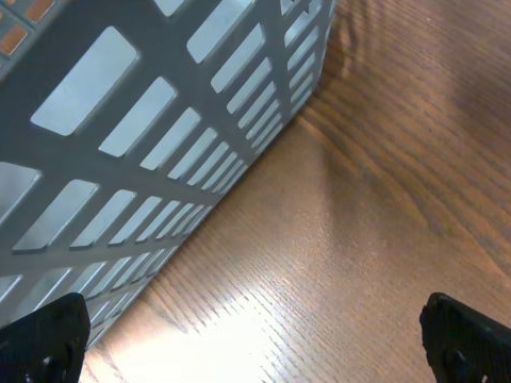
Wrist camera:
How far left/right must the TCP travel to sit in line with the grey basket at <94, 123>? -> 36 mm left
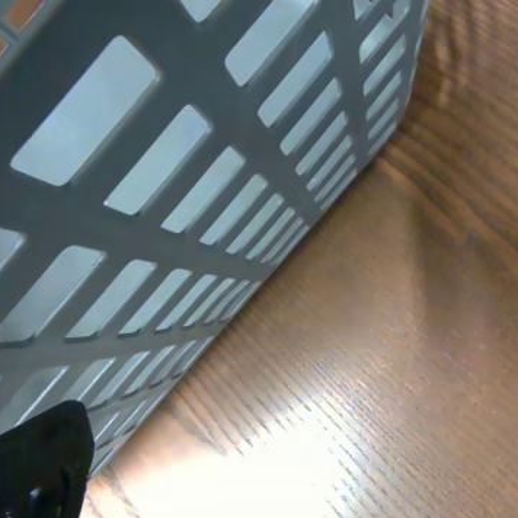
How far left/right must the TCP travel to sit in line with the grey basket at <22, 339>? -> 62 mm left
